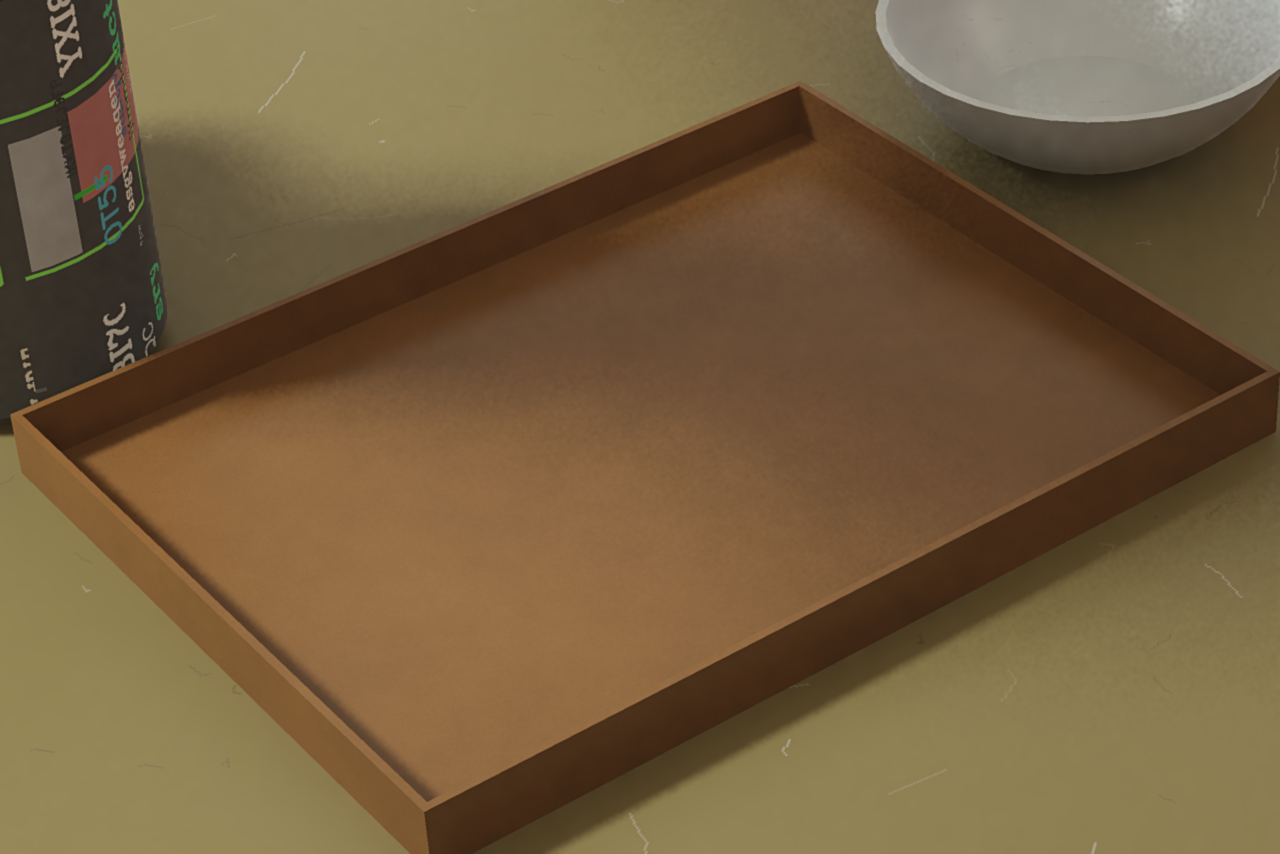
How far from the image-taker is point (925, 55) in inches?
40.12

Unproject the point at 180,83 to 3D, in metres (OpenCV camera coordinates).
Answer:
(-0.145, -0.108, 1.068)

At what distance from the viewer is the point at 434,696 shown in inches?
31.97

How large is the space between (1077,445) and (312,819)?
0.23 meters

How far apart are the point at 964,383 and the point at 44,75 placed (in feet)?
0.84

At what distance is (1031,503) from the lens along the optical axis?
837 millimetres

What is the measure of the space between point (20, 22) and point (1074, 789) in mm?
324

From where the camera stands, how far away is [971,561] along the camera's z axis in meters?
0.83

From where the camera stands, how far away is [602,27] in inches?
42.61

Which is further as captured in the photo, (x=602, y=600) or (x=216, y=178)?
(x=216, y=178)

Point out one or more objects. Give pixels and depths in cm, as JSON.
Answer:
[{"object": "tray", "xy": [631, 456], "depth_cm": 88.7}]

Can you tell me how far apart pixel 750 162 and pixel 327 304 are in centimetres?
14.5

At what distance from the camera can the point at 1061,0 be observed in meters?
1.05

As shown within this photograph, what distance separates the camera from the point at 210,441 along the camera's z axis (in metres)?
0.90

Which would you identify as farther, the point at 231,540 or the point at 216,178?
the point at 216,178

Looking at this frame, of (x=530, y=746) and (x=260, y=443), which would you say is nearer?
(x=530, y=746)

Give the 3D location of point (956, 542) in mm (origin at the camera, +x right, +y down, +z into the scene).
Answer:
(77, 28, 826)

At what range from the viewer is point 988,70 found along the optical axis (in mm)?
1034
